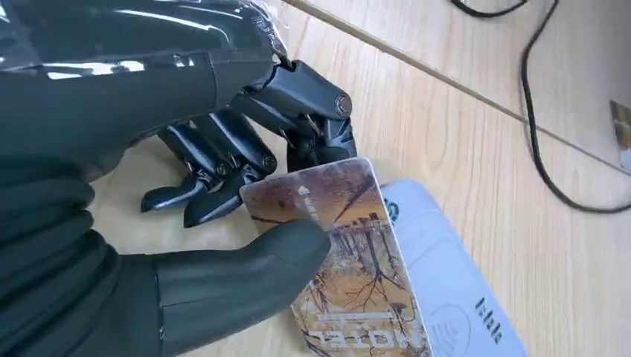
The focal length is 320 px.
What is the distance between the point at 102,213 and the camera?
12.6 cm

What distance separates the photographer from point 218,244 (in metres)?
0.143

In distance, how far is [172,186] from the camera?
139 millimetres

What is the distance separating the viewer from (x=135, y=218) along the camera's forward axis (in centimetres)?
13.0
